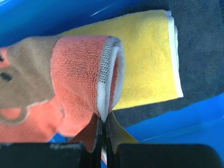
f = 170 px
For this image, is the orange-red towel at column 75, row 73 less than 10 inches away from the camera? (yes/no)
Yes.
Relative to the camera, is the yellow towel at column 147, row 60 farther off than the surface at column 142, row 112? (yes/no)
No.
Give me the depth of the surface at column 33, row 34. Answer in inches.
8.6 inches.
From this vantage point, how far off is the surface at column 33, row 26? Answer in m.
0.195 meters.
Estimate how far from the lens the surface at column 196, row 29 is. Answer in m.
0.217 meters.
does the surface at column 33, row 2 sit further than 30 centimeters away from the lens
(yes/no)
No.
